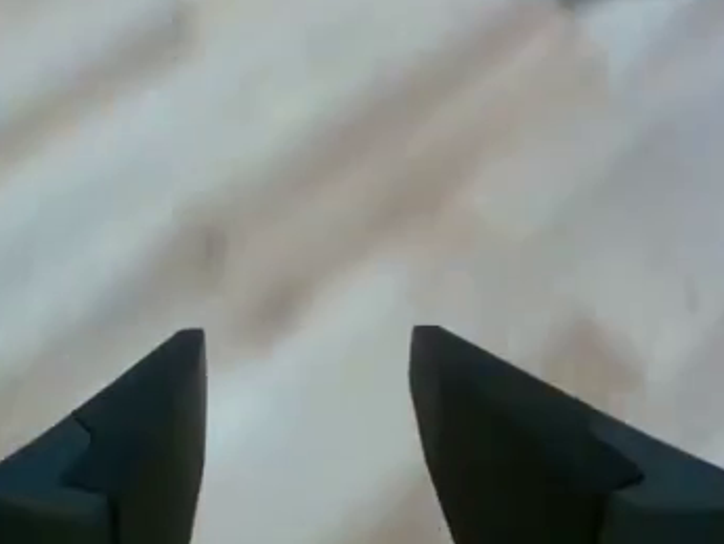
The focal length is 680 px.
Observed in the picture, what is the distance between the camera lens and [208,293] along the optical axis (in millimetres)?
323

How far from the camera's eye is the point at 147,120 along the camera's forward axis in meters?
0.34

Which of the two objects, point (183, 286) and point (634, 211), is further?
point (634, 211)

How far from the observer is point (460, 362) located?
0.310 feet

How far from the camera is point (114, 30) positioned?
35.6 cm

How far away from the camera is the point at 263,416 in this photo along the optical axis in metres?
0.31

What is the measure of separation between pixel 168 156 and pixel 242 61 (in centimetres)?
6.9

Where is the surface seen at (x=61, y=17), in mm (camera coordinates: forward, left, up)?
(353, 168, 143)

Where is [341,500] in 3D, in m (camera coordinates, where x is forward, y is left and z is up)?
(0.307, 0.011, -0.101)

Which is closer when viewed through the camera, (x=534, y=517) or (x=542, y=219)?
(x=534, y=517)

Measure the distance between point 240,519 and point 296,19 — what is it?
0.864 ft

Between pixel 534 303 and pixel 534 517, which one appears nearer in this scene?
pixel 534 517

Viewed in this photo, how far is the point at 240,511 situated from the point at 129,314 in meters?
0.10

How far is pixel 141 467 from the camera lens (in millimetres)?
63

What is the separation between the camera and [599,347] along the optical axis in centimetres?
34.8

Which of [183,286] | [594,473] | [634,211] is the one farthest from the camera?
[634,211]

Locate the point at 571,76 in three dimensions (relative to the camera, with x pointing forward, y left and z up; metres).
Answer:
(0.394, -0.113, 0.108)

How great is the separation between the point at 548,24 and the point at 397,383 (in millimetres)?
226

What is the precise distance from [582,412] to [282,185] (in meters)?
0.28

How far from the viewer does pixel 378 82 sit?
1.224ft

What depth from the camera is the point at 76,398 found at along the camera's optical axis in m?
0.30

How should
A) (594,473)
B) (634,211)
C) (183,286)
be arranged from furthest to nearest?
1. (634,211)
2. (183,286)
3. (594,473)

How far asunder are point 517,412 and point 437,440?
0.02 m
